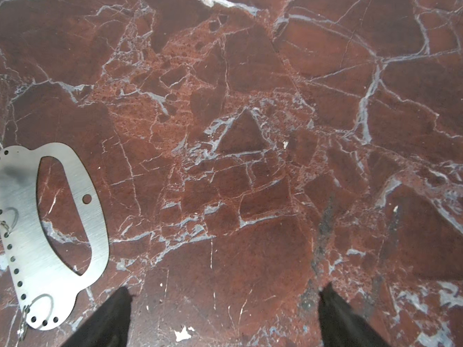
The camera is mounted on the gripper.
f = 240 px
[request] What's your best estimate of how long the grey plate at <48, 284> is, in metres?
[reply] Approximately 0.13 m
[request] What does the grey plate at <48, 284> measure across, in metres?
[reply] Approximately 0.09 m
